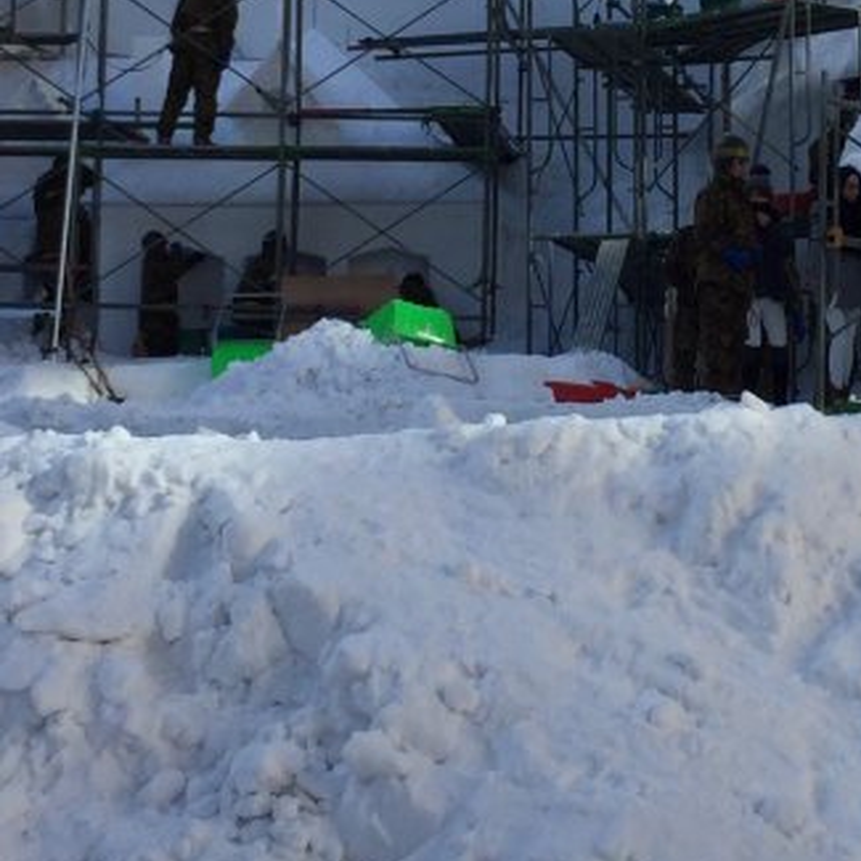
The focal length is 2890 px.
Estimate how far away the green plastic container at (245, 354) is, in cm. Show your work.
Edges: (209, 367), (272, 341)
Real span ≈ 34.2 cm
Apparent span = √((272 − 209)² + (367 − 341)²) = 68 px
Distance = focal length × real span / apparent span = 2890 × 34.2 / 68 = 1453.5 cm
